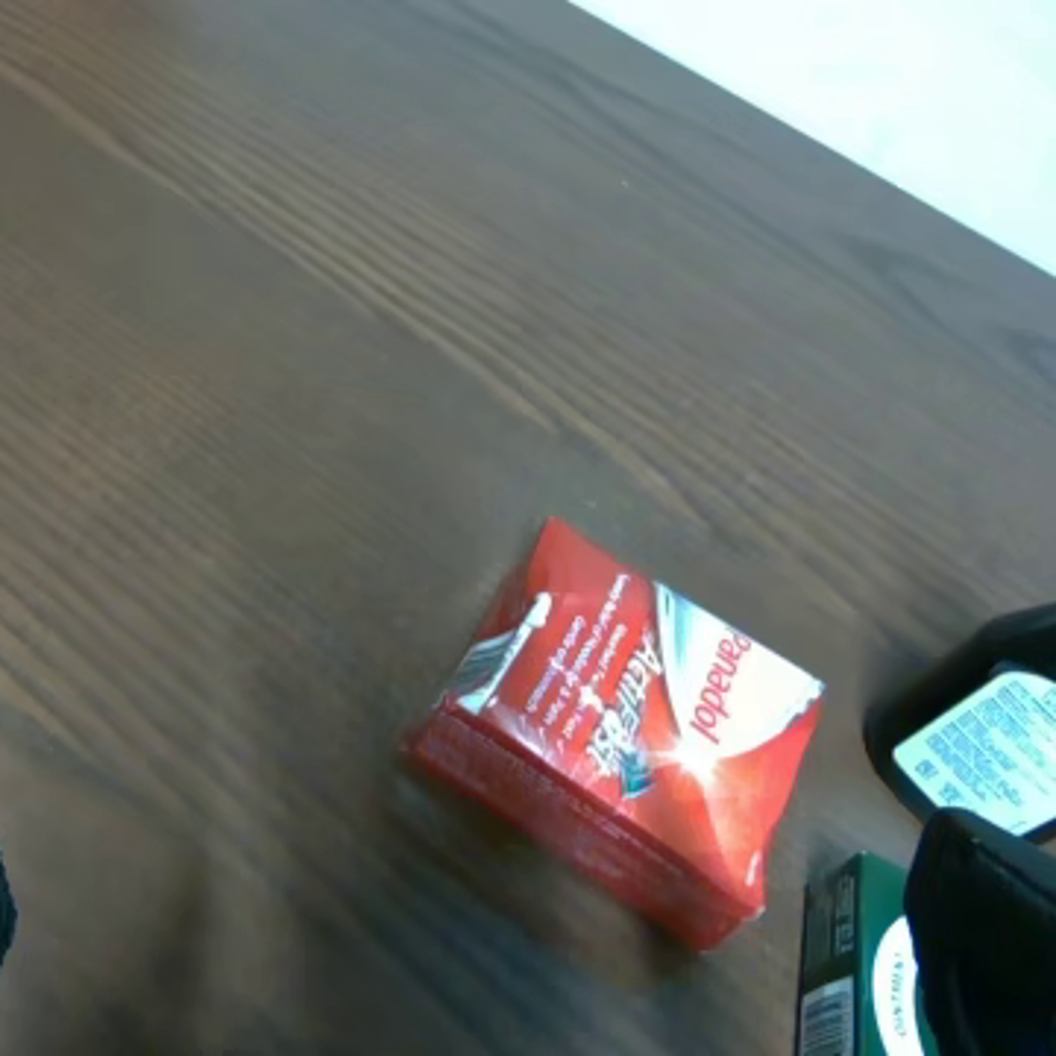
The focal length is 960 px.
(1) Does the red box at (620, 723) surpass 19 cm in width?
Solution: No
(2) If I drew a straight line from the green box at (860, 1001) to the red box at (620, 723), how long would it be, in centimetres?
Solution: 8
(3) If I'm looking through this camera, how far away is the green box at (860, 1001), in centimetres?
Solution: 20
